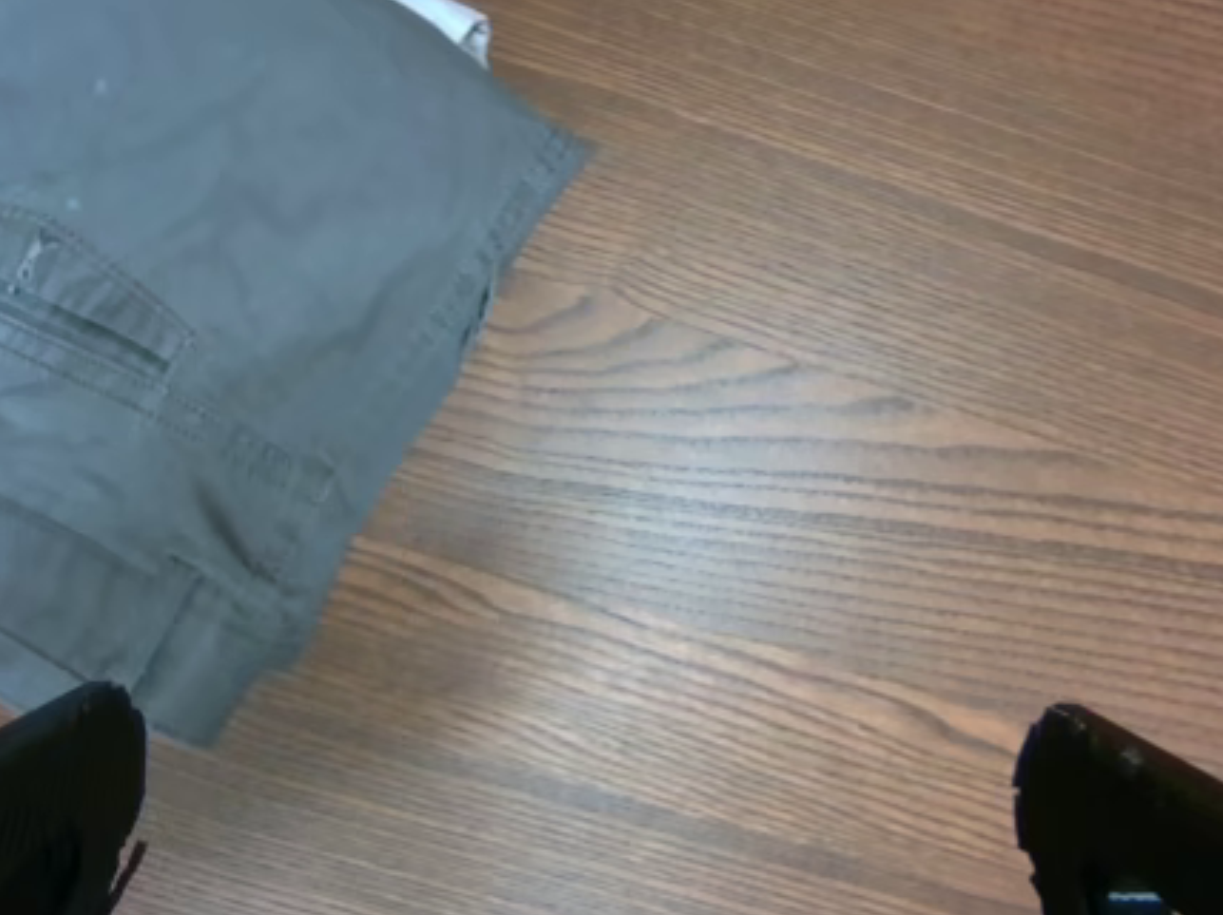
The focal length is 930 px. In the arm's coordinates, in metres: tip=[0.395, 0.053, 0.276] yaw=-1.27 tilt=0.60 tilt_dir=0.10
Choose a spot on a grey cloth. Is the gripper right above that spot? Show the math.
Grey cloth: pixel (112, 195)
Where the gripper would land: (490, 582)
Offset right in the image ~ -0.132 m
Offset up in the image ~ 0.132 m
Image right, in the arm's axes = (cos(yaw), sin(yaw)) = (cos(-1.27), sin(-1.27)) = (0.296, -0.955)
Image up, in the arm's axes = (-sin(yaw), cos(yaw)) = (0.955, 0.296)
Move = offset right * image right + offset up * image up = -0.132 * (0.296, -0.955) + 0.132 * (0.955, 0.296) = (0.087, 0.165) m
Target = tip + move = (0.395, 0.053) + (0.087, 0.165) = (0.482, 0.218) m
Length of the move = sqrt(0.087**2 + 0.165**2) = 0.187 m
Lined up (within 0.02 m)? 0.187 >= 0.02, so no
